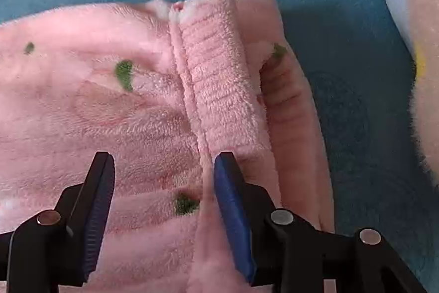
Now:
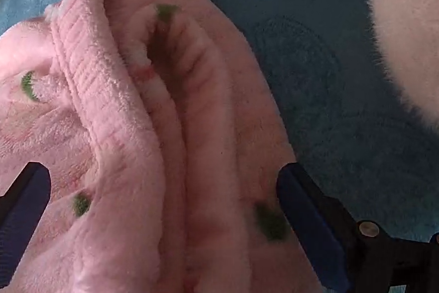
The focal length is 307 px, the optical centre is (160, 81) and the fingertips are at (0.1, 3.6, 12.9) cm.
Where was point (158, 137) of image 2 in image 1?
[274, 159]
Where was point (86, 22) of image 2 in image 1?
[226, 42]
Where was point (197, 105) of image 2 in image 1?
[284, 136]
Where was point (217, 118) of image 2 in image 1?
[307, 153]
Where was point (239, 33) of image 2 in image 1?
[306, 81]
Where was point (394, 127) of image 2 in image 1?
[396, 183]
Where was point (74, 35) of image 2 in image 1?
[208, 48]
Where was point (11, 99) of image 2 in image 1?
[89, 79]
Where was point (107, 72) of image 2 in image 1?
[245, 95]
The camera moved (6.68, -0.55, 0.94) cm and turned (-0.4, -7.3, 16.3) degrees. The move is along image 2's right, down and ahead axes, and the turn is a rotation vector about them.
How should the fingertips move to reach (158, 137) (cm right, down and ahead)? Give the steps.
Same point in image 1: (274, 159)
Lens distortion: large, but it has little effect on this depth
Corrected for the turn = (274, 159) rotated by (0.4, 7.3, -16.3) degrees = (339, 119)
Disparity in x = 339 - 158 = 181 px
Pixels from centre = 339 - 160 = 179 px
Depth = (focal length · move right - pixels from centre · move ahead) / disparity = (307 · 6.68 - 179 · 0.94) / 181 = (2050.76 - 168.26) / 181 = 1882.5 / 181 = 10.4 cm
Right of the camera = (x - centre x) · depth / focal length = (158 - 160) · 10.4 / 307 = -0.1 cm
Down from the camera = (y - centre y) · depth / focal length = (137 - 81) · 10.4 / 307 = 1.9 cm
From the fingertips = (right, down, depth) - fingertips = (-0.1, 1.9, 10.4) - (0.1, 3.6, 12.9) = (-0.2, -1.7, -2.5) cm
Between the fingers? no
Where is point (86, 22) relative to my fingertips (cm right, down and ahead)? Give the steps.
Same point in image 1: (226, 42)
Lens distortion: small
Corrected for the turn = (226, 42) rotated by (0.4, 7.3, -16.3) degrees = (253, 15)
Disparity in x = 253 - 86 = 167 px
Pixels from centre = 253 - 160 = 93 px
Depth = (focal length · move right - pixels from centre · move ahead) / disparity = (307 · 6.68 - 93 · 0.94) / 167 = (2050.76 - 87.42) / 167 = 1963.34 / 167 = 11.8 cm
Right of the camera = (x - centre x) · depth / focal length = (86 - 160) · 11.8 / 307 = -2.8 cm
Down from the camera = (y - centre y) · depth / focal length = (22 - 81) · 11.8 / 307 = -2.3 cm
From the fingertips = (right, down, depth) - fingertips = (-2.8, -2.3, 11.8) - (0.1, 3.6, 12.9) = (-2.9, -5.9, -1.1) cm
Between the fingers? no
